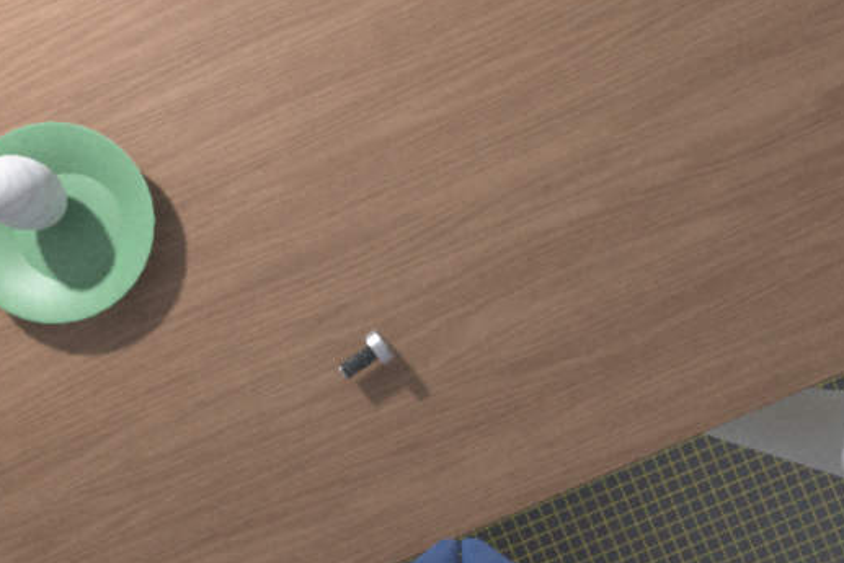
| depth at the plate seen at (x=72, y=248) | 0.419 m |
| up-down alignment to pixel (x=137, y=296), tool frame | up: 0.113 m |
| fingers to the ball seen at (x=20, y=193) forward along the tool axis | 0.199 m |
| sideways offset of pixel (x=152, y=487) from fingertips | left: 0.265 m |
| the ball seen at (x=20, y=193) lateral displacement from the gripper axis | left: 0.329 m |
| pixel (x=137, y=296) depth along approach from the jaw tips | 0.259 m |
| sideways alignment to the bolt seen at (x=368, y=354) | left: 0.073 m |
